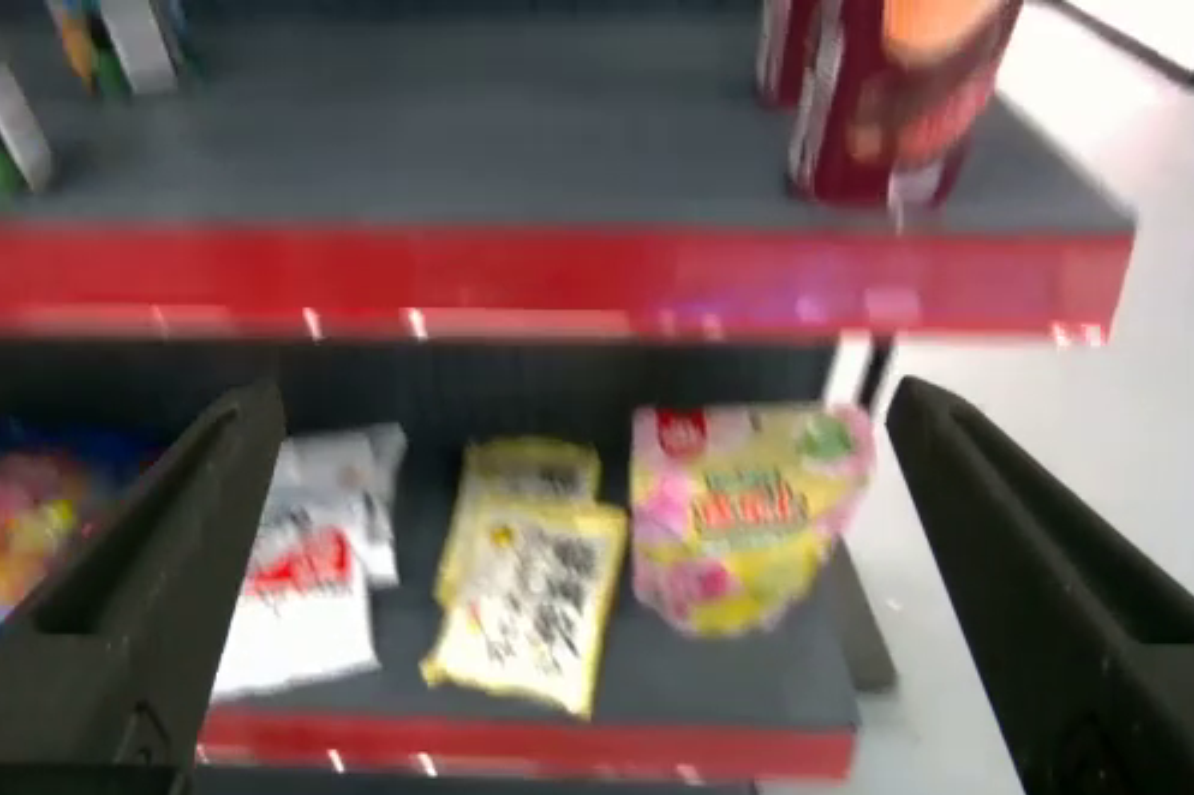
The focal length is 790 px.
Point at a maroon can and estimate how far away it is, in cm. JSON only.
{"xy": [904, 56], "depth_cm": 26.6}
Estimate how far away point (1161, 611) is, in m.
0.08
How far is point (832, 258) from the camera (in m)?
0.30
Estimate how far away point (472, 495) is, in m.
0.75
